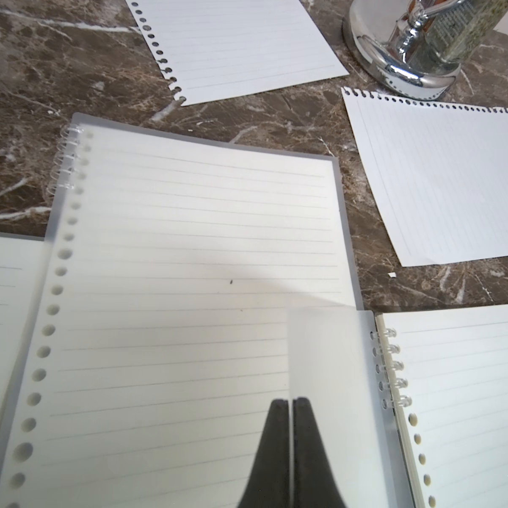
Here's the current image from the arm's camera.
The gripper's remaining advance to be level with the lined page @ <236, 48> is 25.1 cm.
Only counting the approach direction, the lined notebook @ <495, 448> is forward of the fingertip plane by 4.9 cm.
Relative to the jaws, the side-to-side position of the lined page @ <236, 48> is 4.7 cm left.
Seen from the wrist camera, the lined notebook @ <495, 448> sits off the gripper axis vertically, at 10.2 cm down.
The lateral offset of the lined notebook @ <495, 448> from the gripper fingertips is 13.5 cm right.
According to the wrist camera, the lined page @ <236, 48> sits relative to the claw's center line at 12.7 cm up.
